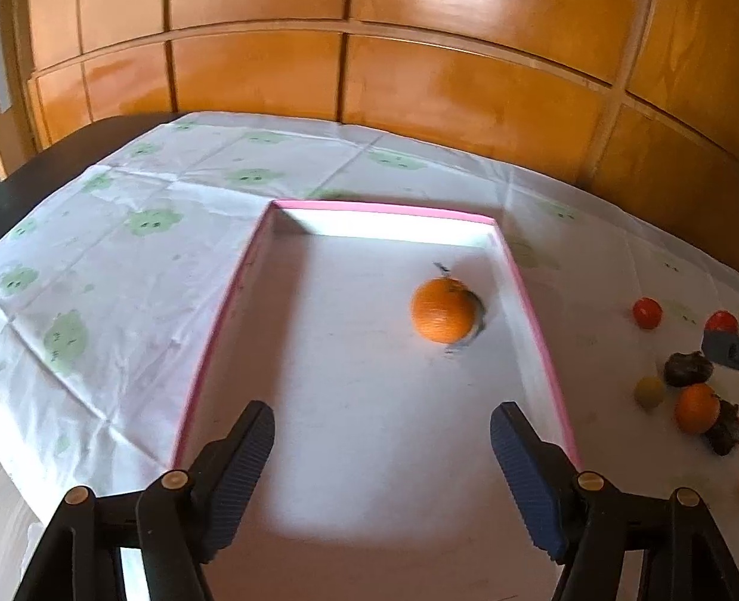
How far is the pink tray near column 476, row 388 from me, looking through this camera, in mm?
It's roughly 206 millimetres from the lens.

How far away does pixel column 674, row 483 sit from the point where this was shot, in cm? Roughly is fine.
Roughly 16 centimetres from the viewpoint.

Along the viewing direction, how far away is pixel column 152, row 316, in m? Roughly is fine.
Around 0.23 metres.

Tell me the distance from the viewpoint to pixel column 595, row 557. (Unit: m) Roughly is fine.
Its depth is about 0.04 metres.

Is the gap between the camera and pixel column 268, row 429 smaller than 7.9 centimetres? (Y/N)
N

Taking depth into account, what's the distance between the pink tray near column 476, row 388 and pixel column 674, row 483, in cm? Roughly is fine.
Best guess: 17 centimetres.

